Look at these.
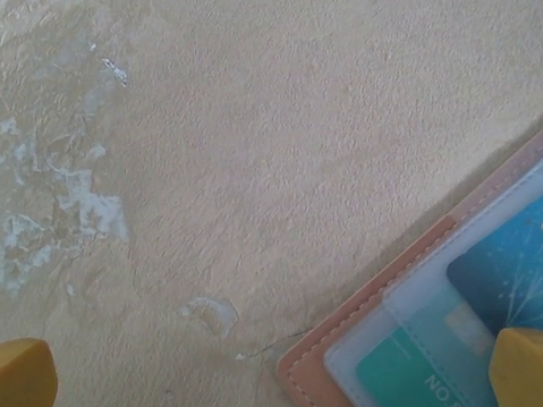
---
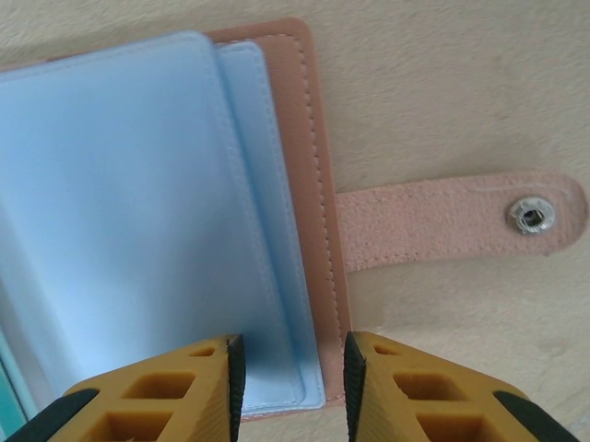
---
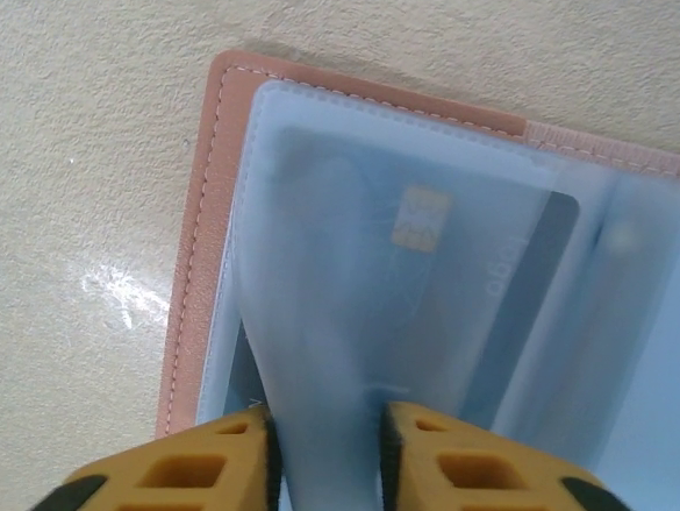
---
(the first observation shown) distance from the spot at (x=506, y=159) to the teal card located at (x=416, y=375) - 5.9 cm
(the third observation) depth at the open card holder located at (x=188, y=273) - 9.9 cm
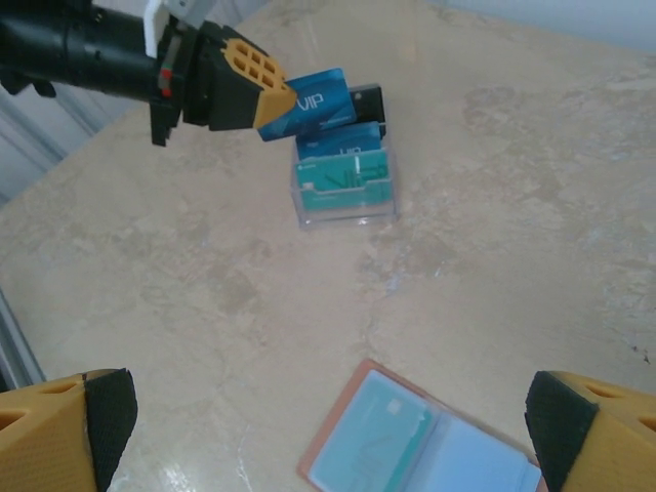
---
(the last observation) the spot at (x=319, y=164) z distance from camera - 41.4 cm
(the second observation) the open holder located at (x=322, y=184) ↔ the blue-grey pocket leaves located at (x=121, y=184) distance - 4.9 cm
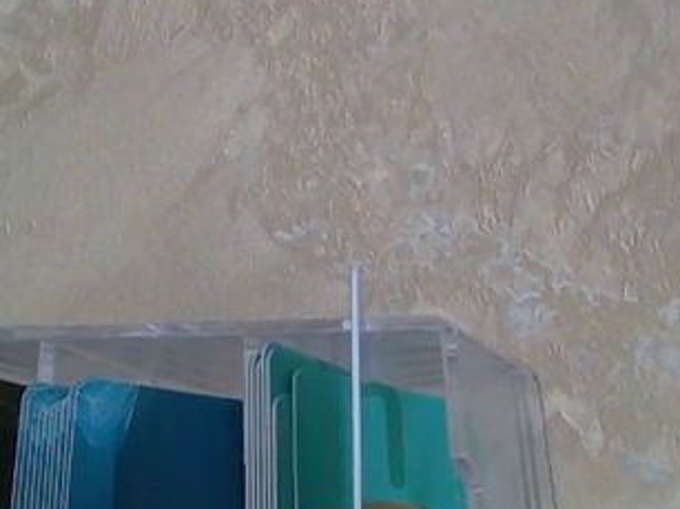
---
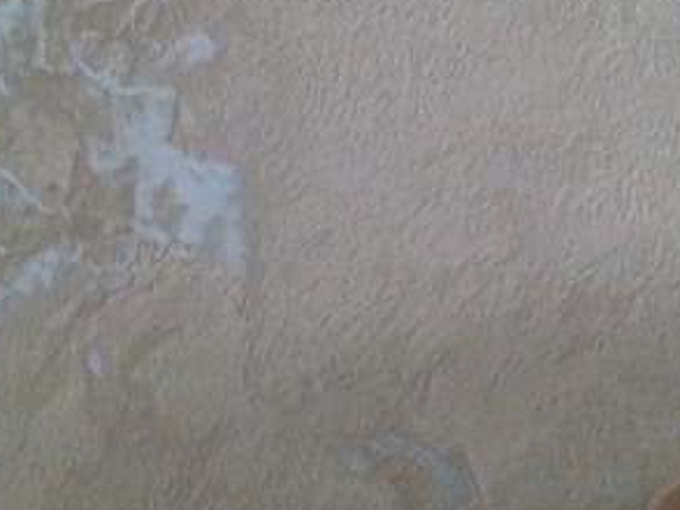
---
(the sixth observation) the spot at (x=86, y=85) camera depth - 11.2 cm
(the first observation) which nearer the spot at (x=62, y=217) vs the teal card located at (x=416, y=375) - the teal card located at (x=416, y=375)
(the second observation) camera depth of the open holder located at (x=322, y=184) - 9.2 cm
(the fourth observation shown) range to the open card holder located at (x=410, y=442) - 30.1 cm
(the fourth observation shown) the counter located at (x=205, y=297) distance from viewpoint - 42.5 cm
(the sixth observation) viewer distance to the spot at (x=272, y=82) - 10.9 cm
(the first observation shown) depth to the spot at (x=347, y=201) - 11.7 cm
